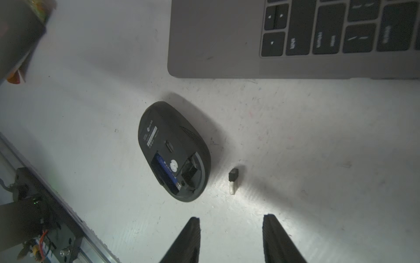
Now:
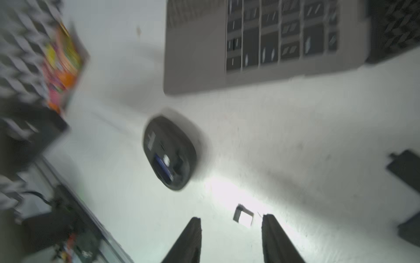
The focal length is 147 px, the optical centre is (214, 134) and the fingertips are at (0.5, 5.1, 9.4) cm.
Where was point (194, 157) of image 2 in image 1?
[209, 163]
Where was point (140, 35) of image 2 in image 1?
out of view
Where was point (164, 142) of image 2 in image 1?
[170, 141]
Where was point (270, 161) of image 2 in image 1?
[305, 177]
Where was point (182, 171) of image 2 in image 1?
[195, 181]
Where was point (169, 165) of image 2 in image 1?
[176, 171]
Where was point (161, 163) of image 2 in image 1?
[165, 166]
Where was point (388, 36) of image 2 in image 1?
out of view
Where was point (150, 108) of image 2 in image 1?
[146, 87]
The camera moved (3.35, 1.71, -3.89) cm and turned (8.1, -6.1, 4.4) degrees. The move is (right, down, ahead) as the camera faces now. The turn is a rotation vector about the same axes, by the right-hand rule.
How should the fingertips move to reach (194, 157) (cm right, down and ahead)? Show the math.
In image 1: (209, 163)
Lens distortion: small
With the camera's turn undone = (209, 163) rotated by (-8.1, 6.1, -4.4) degrees = (228, 185)
Shift in x = 228 − 194 = 34 px
Pixels from centre = 228 − 214 = 14 px
Depth = (focal length × move right − pixels from centre × move ahead) ÷ shift = (147 × 3.35 − 14 × (-3.89)) ÷ 34 = (492.45 − (-54.46)) ÷ 34 = 546.91 ÷ 34 = 16.1 cm
Right of the camera ≈ -2.2 cm
Down from the camera ≈ 2.3 cm
Offset = (right, down, depth) − fingertips = (-2.2, 2.3, 16.1) − (0.5, 5.1, 9.4) = (-2.7, -2.8, 6.7) cm
Between the fingers? no
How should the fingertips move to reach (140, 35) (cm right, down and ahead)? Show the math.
In image 1: out of view, so can't triangulate
Estimated depth ≈ 22.8 cm
Right of the camera ≈ -11.5 cm
Down from the camera ≈ -14.4 cm
Offset = (right, down, depth) − fingertips = (-11.5, -14.4, 22.8) − (0.5, 5.1, 9.4) = (-12.0, -19.5, 13.4) cm
Between the fingers? no
